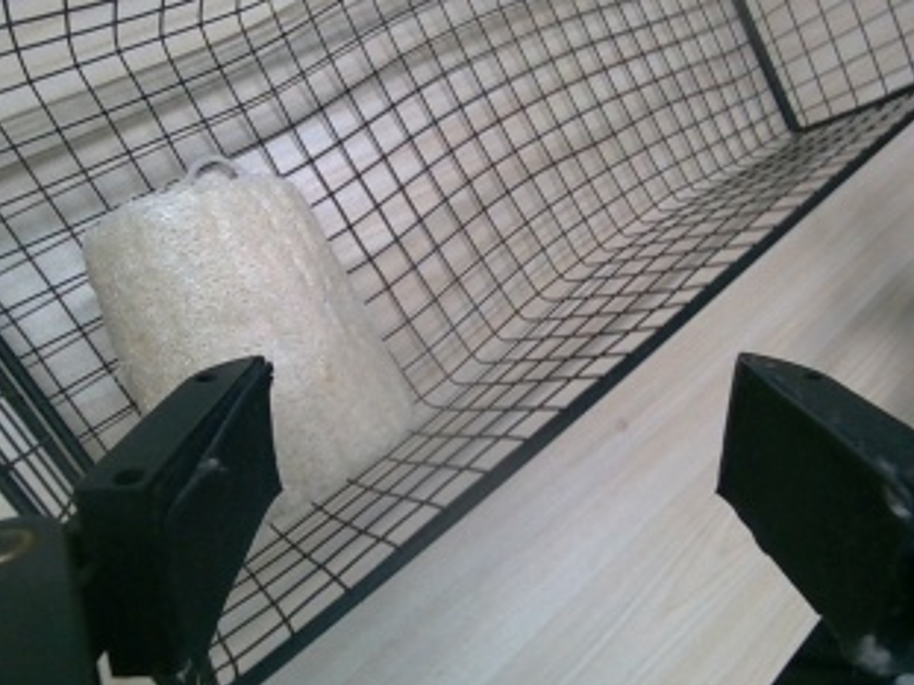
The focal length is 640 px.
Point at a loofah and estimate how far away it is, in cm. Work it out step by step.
Location: (248, 316)
Edges: (159, 194), (331, 495)
Size in the image = √((331 - 159)² + (495 - 194)²) = 347 px
Physical size ≈ 7.7 cm
Depth = focal length · physical size / size in the image = 640 · 7.7 / 347 = 14.2 cm
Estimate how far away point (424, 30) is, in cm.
23.8
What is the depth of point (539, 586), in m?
0.246
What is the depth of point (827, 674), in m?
0.375
